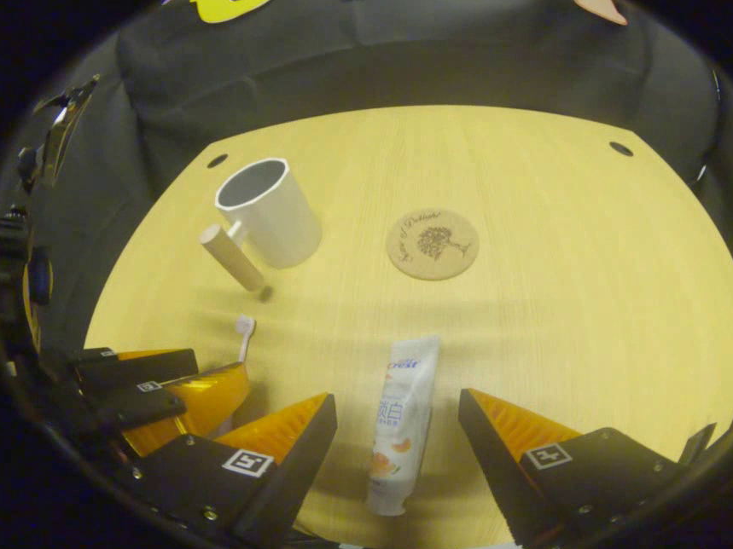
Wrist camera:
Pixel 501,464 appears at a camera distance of 75 mm.
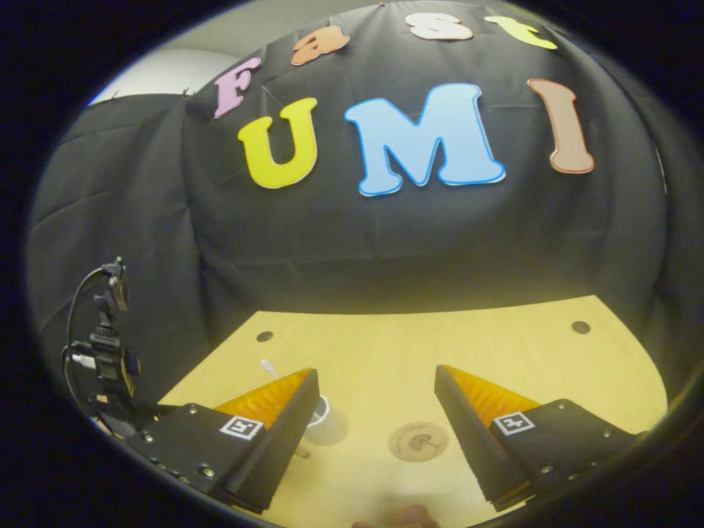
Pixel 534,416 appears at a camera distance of 54 mm.
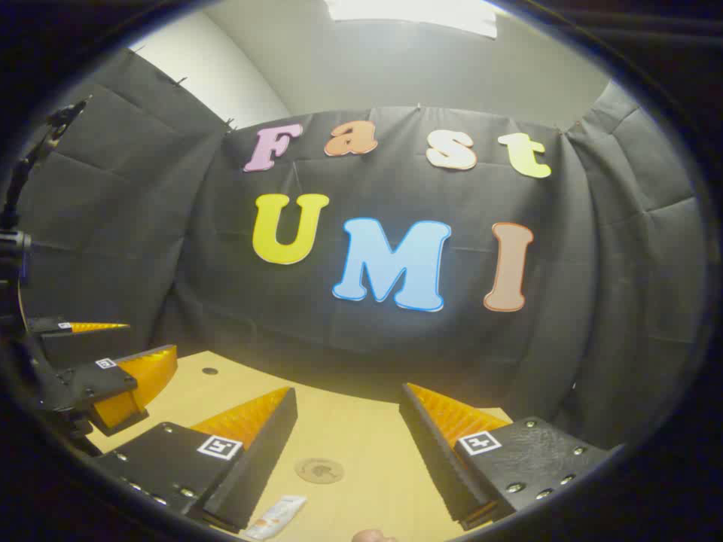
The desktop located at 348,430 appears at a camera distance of 484 mm.
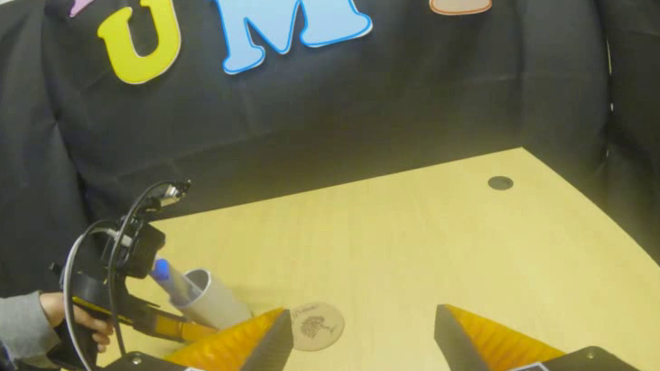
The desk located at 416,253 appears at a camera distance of 424 mm.
